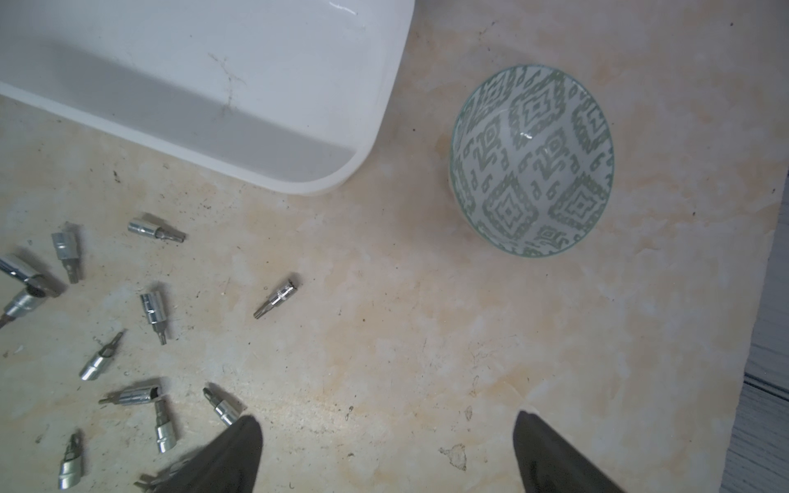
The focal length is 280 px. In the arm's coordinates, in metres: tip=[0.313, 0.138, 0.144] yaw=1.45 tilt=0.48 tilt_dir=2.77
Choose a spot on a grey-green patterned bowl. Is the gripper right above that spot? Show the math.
Grey-green patterned bowl: pixel (532, 146)
Spot straight below the gripper: (370, 325)
Gap right in the image ~ 0.129 m
Gap up in the image ~ 0.138 m
Image right, in the arm's axes = (cos(yaw), sin(yaw)) = (cos(1.45), sin(1.45)) = (0.121, 0.993)
Image up, in the arm's axes = (-sin(yaw), cos(yaw)) = (-0.993, 0.121)
Move = gap right * image right + gap up * image up = 0.129 * (0.121, 0.993) + 0.138 * (-0.993, 0.121) = (-0.121, 0.145) m
Target = tip + move = (0.313, 0.138) + (-0.121, 0.145) = (0.192, 0.283) m
Length of the move = sqrt((-0.121)**2 + 0.145**2) = 0.189 m
Lined up (within 0.02 m)? 0.189 >= 0.02, so no
